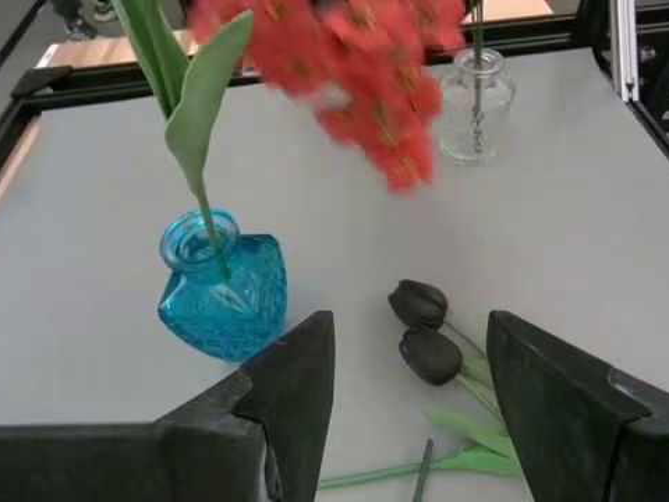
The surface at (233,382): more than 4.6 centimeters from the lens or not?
yes
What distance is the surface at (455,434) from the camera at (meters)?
roughly 0.302 meters
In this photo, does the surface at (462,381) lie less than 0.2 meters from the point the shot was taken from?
no
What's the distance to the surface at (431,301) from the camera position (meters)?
roughly 0.330 meters
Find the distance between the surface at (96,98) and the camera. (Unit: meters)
roughly 0.597 meters
